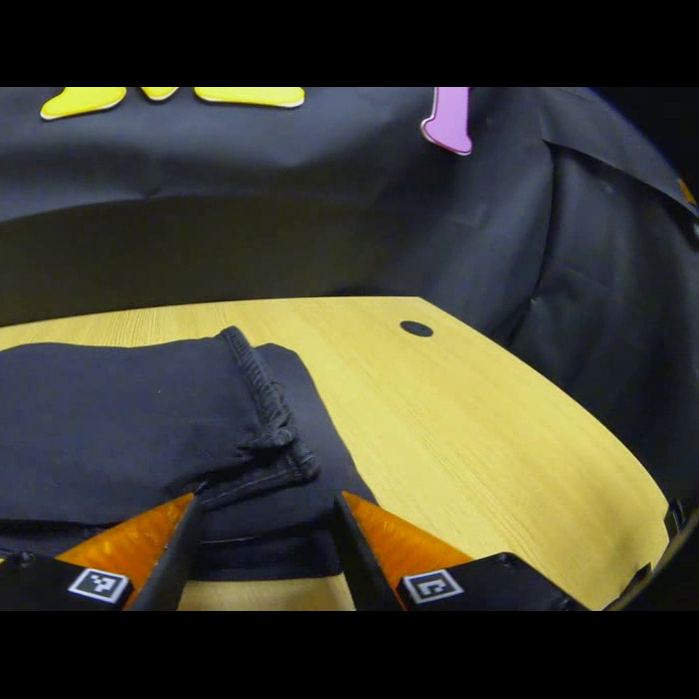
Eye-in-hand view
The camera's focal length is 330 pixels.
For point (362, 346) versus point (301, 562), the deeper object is point (362, 346).
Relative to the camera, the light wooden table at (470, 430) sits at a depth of 28 centimeters.
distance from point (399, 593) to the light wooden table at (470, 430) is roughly 23 centimeters
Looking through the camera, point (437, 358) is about 39 centimeters away.
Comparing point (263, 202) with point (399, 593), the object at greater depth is point (263, 202).
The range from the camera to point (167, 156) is 27 centimeters.
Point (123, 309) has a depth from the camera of 35 centimeters.
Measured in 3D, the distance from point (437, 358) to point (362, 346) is 10 centimeters.
